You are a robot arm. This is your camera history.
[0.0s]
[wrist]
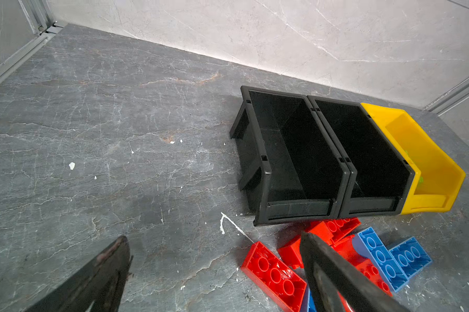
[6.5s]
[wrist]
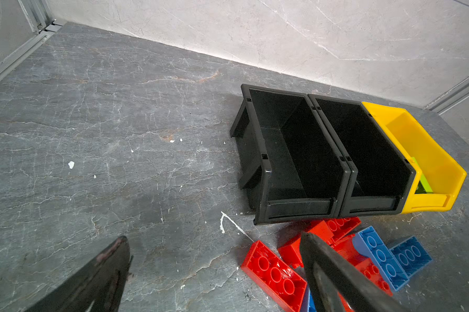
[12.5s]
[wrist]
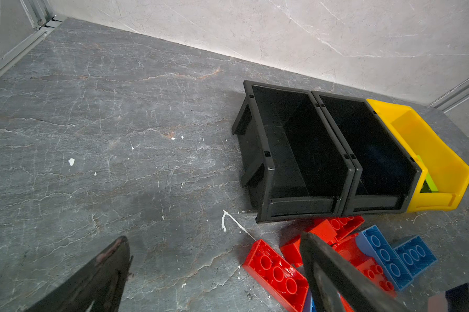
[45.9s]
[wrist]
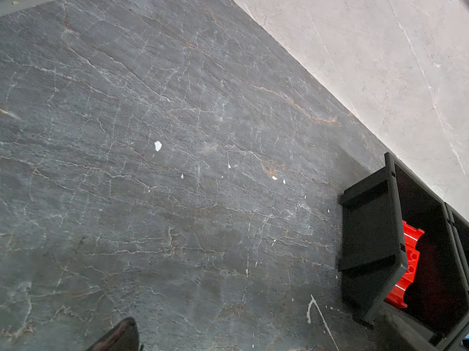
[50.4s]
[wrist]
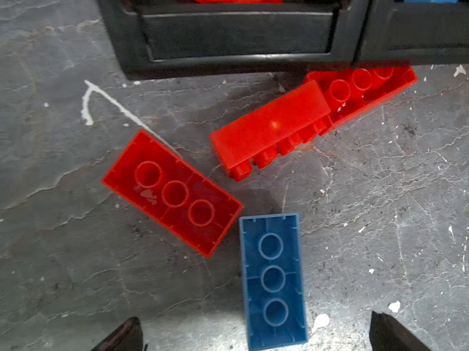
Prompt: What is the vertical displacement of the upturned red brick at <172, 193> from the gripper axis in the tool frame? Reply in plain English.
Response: In the wrist view, the vertical jog that puts the tool tip in line with the upturned red brick at <172, 193> is 3.2 cm up.

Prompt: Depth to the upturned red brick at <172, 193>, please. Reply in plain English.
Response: The upturned red brick at <172, 193> has a depth from the camera of 12.7 cm.

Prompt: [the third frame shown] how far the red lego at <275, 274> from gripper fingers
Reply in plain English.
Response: The gap between the jaw tips and the red lego at <275, 274> is about 14.4 cm.

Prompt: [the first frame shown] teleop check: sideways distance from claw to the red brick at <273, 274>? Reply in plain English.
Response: To be in line with the red brick at <273, 274>, the fingertips should slide 6.5 cm right.

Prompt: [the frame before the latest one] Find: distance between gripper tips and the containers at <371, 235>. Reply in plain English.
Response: The straight-line distance between the gripper tips and the containers at <371, 235> is 21.1 cm.

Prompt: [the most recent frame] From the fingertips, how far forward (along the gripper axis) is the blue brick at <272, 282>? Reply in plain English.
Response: For the fingertips to be even with the blue brick at <272, 282>, the arm must advance 3.7 cm.

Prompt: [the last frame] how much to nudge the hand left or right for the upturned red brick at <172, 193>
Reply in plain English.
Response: The horizontal offset in the image from the tool tip to the upturned red brick at <172, 193> is 4.4 cm left.

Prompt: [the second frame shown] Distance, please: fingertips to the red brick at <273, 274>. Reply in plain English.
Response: The distance separating the red brick at <273, 274> from the fingertips is 14.6 cm.

